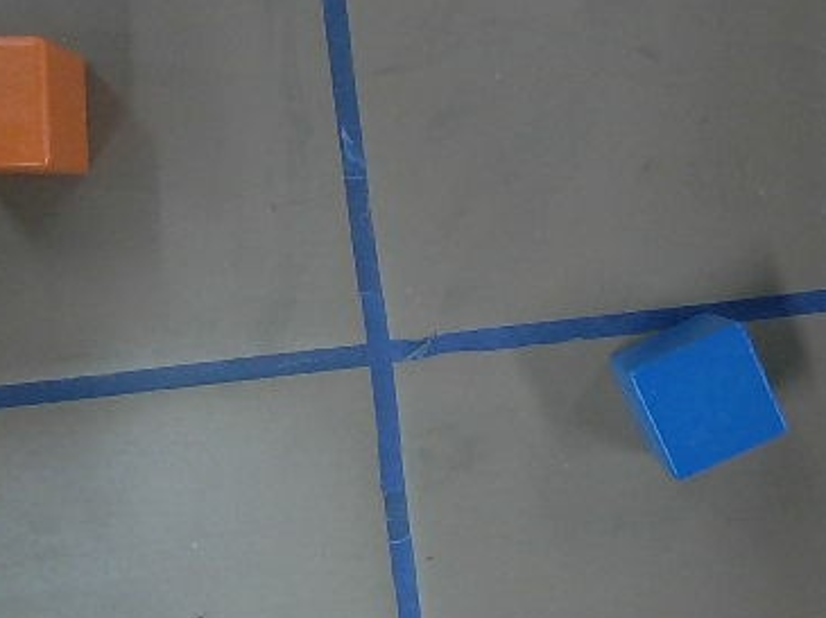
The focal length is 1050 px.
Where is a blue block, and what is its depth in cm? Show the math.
Pixel: (695, 383)
Edge pixels: (639, 421), (760, 366)
Size in the image = sqrt((760 - 639)**2 + (421 - 366)**2) = 133 px
Actual size ~ 5.2 cm
Depth = focal length * actual size / size in the image = 1050 * 5.2 / 133 = 41.1 cm
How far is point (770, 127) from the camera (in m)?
0.45
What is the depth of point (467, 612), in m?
0.47
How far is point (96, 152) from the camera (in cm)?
44.9
